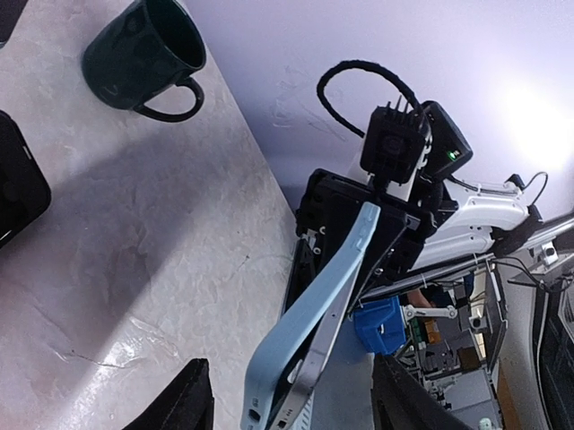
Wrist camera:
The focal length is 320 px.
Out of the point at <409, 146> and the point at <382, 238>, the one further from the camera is the point at <382, 238>.
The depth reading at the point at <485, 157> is 610 millimetres.
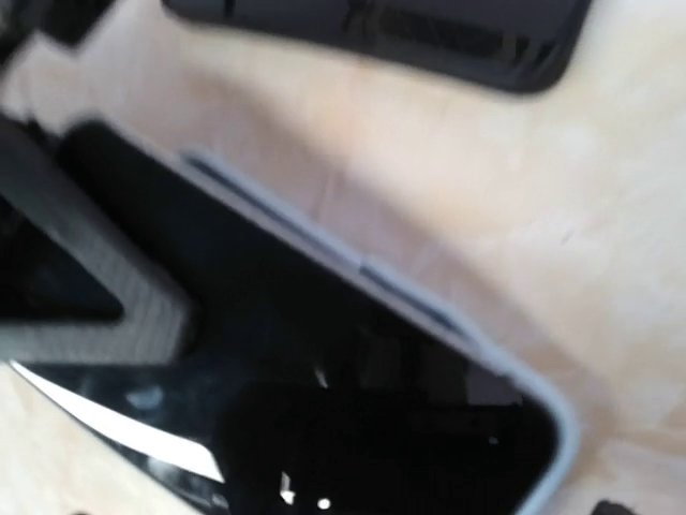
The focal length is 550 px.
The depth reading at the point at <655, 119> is 126 millimetres.
